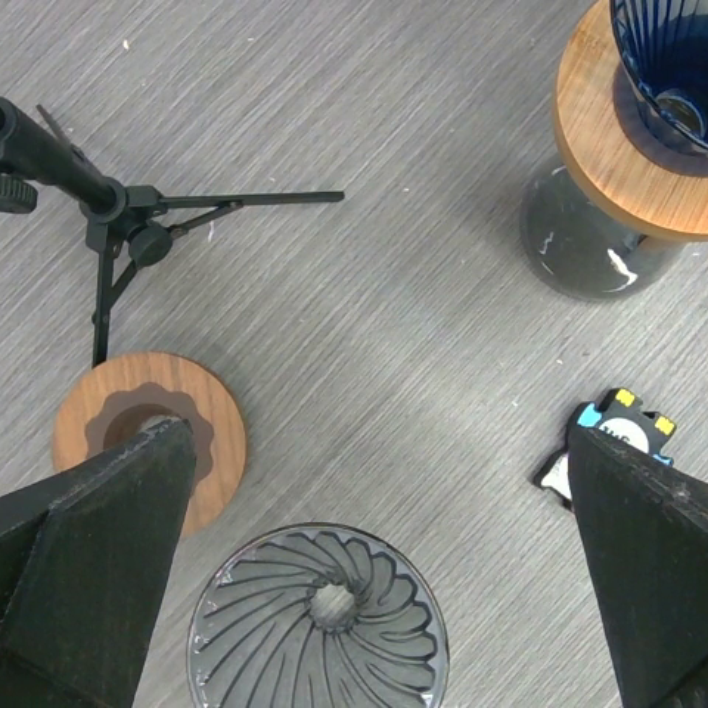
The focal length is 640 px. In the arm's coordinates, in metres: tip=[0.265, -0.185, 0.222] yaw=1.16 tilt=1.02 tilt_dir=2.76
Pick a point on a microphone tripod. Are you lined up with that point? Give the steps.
Microphone tripod: pixel (27, 154)
Going straight down, the gripper lands at: (399, 443)
Offset right in the picture ≈ -0.130 m
Offset up in the picture ≈ 0.101 m
Picture right, in the arm's axes = (cos(yaw), sin(yaw)) = (cos(1.16), sin(1.16)) = (0.399, 0.917)
Picture up, in the arm's axes = (-sin(yaw), cos(yaw)) = (-0.917, 0.399)
Move = offset right × picture right + offset up × picture up = -0.130 × (0.399, 0.917) + 0.101 × (-0.917, 0.399) = (-0.144, -0.079) m
Goal = tip + move = (0.265, -0.185) + (-0.144, -0.079) = (0.121, -0.264) m
Distance to move = √((-0.144)² + (-0.079)²) = 0.164 m
Lined up (within 0.02 m)? 0.164 ≥ 0.02, so no
